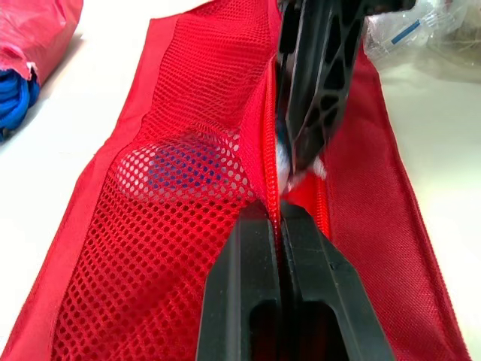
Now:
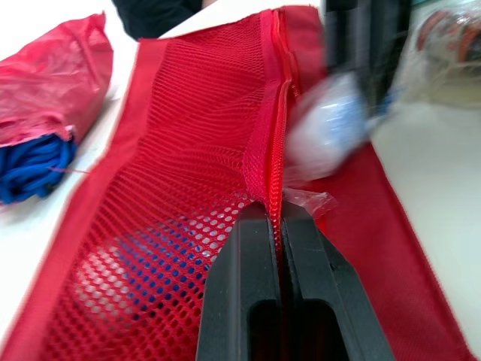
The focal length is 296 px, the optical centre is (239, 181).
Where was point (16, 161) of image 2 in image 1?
out of view
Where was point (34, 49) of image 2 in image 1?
out of view
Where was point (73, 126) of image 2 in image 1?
[34, 64]
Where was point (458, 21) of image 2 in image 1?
out of view
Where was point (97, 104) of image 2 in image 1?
[64, 42]
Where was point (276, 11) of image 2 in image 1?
out of view
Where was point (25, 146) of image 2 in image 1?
out of view
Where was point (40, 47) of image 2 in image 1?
out of view
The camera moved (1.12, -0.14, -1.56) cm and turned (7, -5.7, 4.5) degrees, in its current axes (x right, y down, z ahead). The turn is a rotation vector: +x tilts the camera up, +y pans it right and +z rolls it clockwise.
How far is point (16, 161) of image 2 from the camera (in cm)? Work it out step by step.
In image 1: out of view, so can't triangulate
Depth ≈ 31.4 cm
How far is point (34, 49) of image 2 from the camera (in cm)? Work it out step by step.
In image 1: out of view, so can't triangulate
Depth ≈ 39.1 cm
